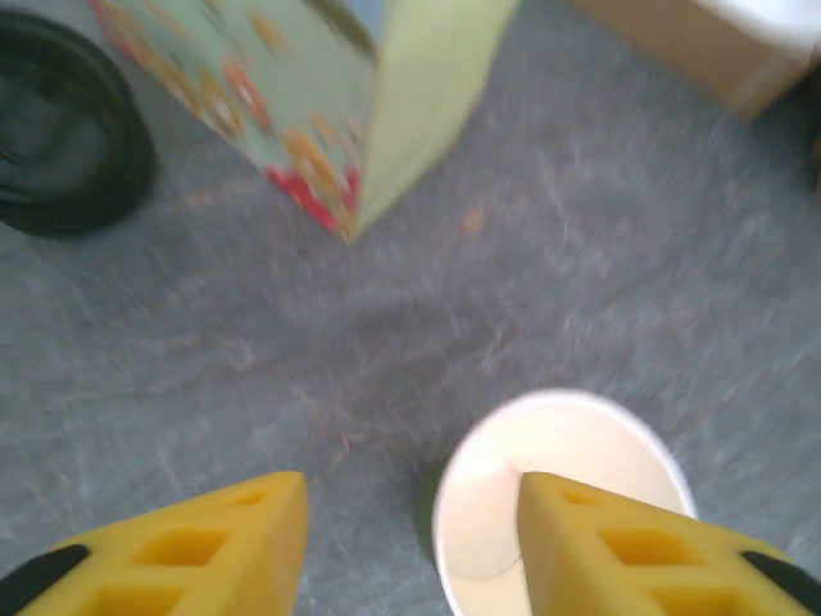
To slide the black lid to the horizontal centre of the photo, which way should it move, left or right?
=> right
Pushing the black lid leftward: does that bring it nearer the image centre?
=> no
